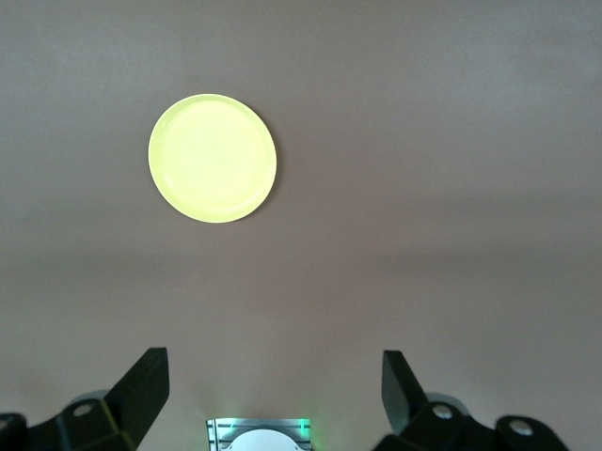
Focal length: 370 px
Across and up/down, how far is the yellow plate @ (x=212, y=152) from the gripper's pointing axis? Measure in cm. The gripper should go 12.0 centimeters to the left and 12.5 centimeters up.
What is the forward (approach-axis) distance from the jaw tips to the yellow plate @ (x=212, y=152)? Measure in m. I'd say 0.392 meters.
